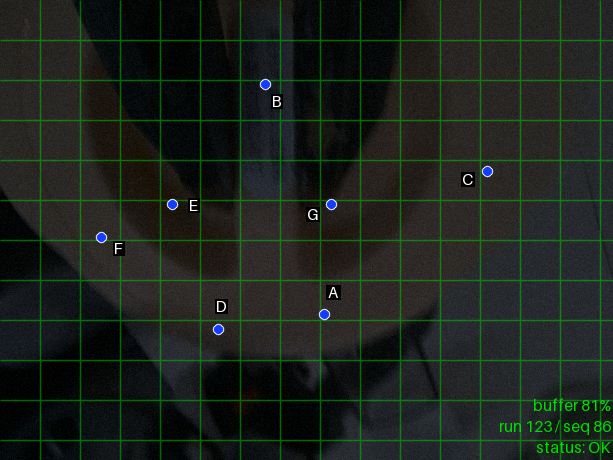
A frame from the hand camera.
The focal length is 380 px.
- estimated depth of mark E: 11.6 centimeters
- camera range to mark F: 10.5 centimeters
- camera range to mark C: 9.6 centimeters
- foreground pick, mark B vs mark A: mark B
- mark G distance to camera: 11.6 centimeters
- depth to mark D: 11.6 centimeters
